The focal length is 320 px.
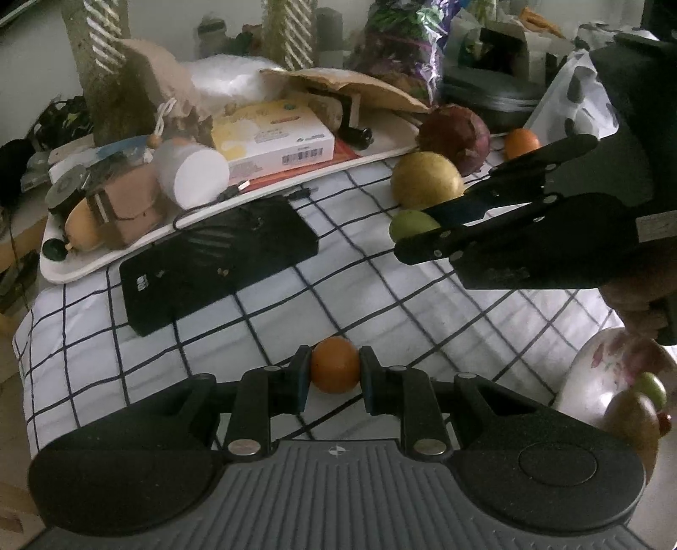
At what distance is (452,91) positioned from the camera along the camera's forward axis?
1.121 ft

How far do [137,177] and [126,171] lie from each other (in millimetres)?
13

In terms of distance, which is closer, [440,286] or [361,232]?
[440,286]

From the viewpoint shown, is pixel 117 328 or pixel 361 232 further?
pixel 361 232

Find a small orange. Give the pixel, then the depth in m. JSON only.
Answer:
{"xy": [335, 370], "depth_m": 0.134}

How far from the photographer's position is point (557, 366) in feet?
0.585

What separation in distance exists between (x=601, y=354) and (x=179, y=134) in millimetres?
380

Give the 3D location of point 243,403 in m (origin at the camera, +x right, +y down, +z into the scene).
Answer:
(-0.026, 0.034, 0.080)

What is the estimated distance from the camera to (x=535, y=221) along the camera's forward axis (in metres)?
0.119

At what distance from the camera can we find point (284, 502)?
0.148 ft

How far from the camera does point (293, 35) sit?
0.300 m

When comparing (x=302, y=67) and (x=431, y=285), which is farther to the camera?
(x=302, y=67)

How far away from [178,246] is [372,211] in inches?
6.26

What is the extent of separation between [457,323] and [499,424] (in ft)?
0.462

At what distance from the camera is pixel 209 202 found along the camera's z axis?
0.238 m

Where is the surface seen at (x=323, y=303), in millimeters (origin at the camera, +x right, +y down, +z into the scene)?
(-8, 14, 203)

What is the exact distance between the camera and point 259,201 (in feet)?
0.814

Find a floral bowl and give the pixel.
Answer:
(609, 381)

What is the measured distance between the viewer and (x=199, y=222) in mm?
228
